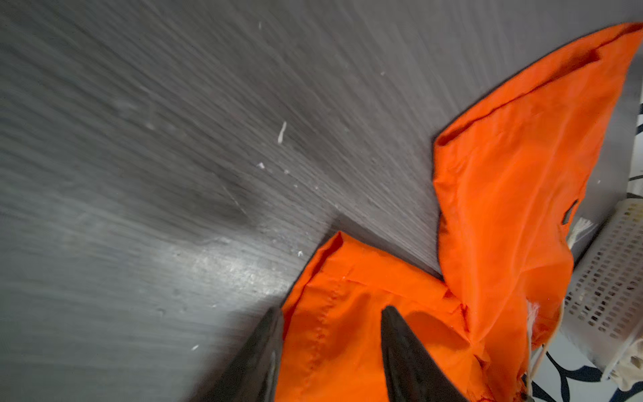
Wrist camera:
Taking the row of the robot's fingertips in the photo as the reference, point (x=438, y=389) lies below it.
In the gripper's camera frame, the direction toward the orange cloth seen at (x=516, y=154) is up.
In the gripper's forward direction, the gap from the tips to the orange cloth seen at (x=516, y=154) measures 118 mm.
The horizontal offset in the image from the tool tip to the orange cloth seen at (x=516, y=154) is 160 mm right.
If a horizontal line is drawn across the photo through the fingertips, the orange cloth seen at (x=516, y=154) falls above it.
